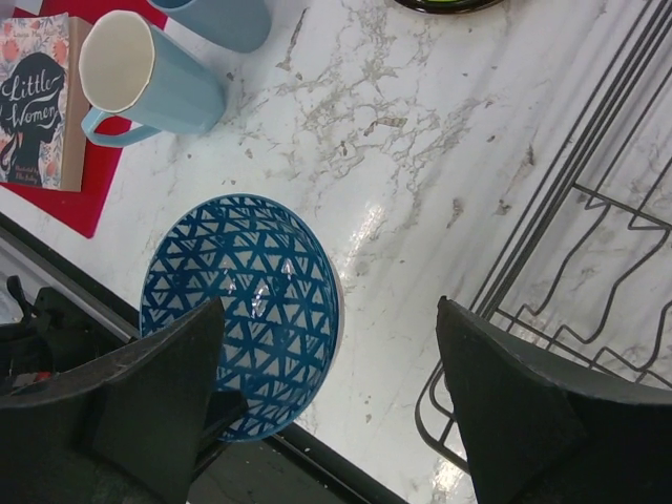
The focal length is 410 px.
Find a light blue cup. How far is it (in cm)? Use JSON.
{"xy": [179, 100], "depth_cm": 35.6}
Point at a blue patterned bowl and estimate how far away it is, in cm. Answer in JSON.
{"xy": [238, 249], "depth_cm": 23.9}
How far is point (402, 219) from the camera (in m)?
0.364
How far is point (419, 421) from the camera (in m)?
0.361
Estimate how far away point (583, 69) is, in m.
0.315
